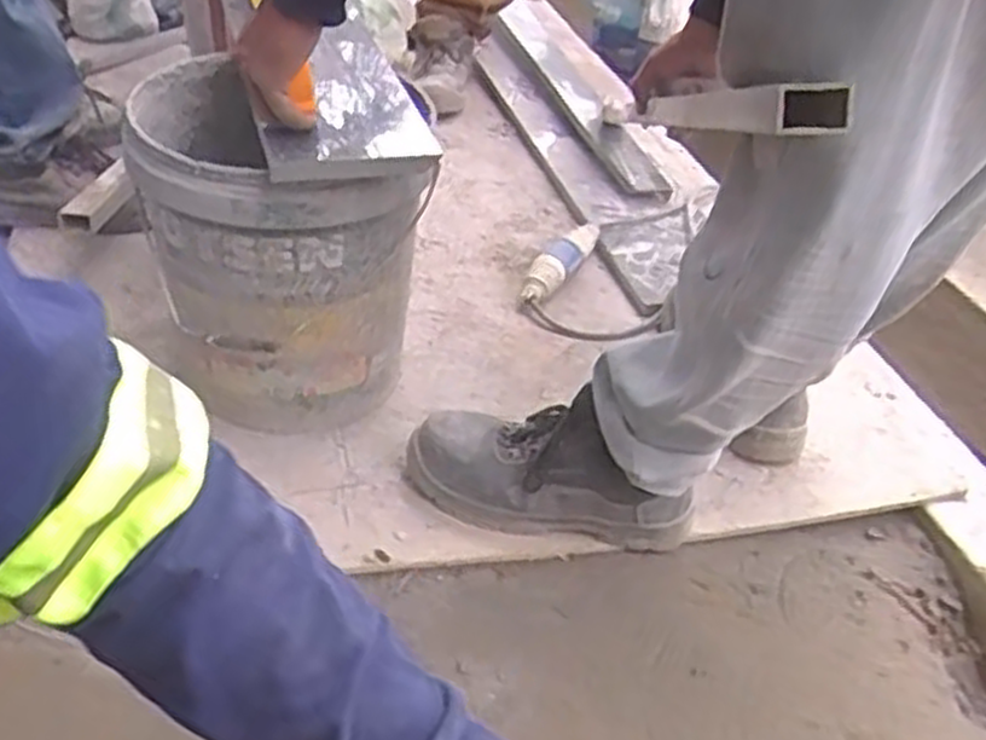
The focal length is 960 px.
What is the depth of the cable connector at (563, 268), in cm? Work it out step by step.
Edges: (519, 302), (597, 225)
True size ~ 15.3 cm
Apparent size = sqrt((597 - 519)**2 + (302 - 225)**2) = 110 px
Distance = focal length * true size / apparent size = 960 * 15.3 / 110 = 133.5 cm
